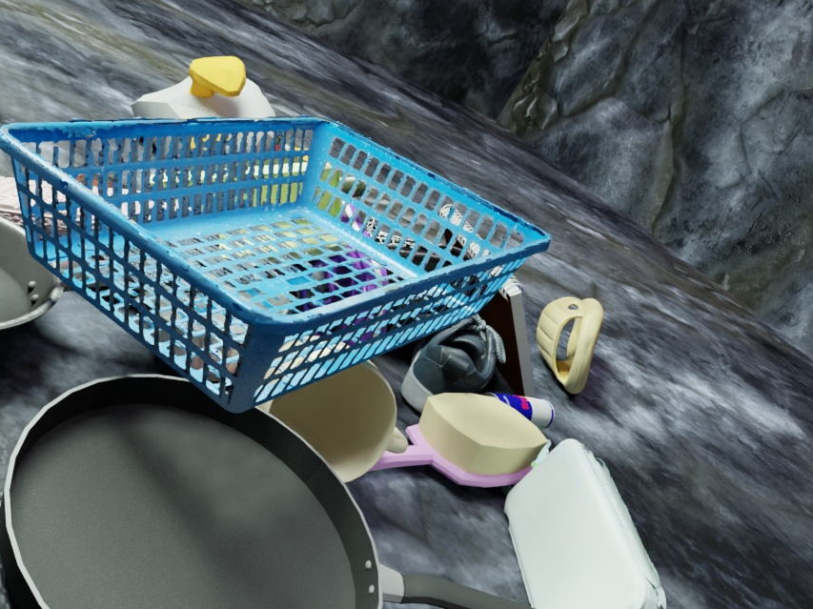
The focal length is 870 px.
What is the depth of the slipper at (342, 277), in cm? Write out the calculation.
Edge pixels: (363, 217), (291, 297)
Actual size parallel to the image plane ≈ 11.1 cm
Size in pixels = √((363 − 291)² + (297 − 217)²) = 108 px
Depth = focal length × actual size / size in pixels = 870 × 11.1 / 108 = 89.4 cm
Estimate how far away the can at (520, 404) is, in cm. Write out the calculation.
Edge pixels: (490, 392), (545, 428)
Actual size parallel to the image plane ≈ 6.9 cm
Size in pixels = √((545 − 490)² + (428 − 392)²) = 66 px
Depth = focal length × actual size / size in pixels = 870 × 6.9 / 66 = 91.0 cm
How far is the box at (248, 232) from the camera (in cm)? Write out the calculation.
Edge pixels: (155, 235), (344, 207)
Actual size parallel to the image plane ≈ 18.4 cm
Size in pixels = √((344 − 155)² + (235 − 207)²) = 191 px
Depth = focal length × actual size / size in pixels = 870 × 18.4 / 191 = 83.8 cm
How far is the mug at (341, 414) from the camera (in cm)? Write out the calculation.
Edge pixels: (260, 409), (372, 363)
Actual size parallel to the image plane ≈ 9.2 cm
Size in pixels = √((372 − 260)² + (409 − 363)²) = 121 px
Depth = focal length × actual size / size in pixels = 870 × 9.2 / 121 = 66.1 cm
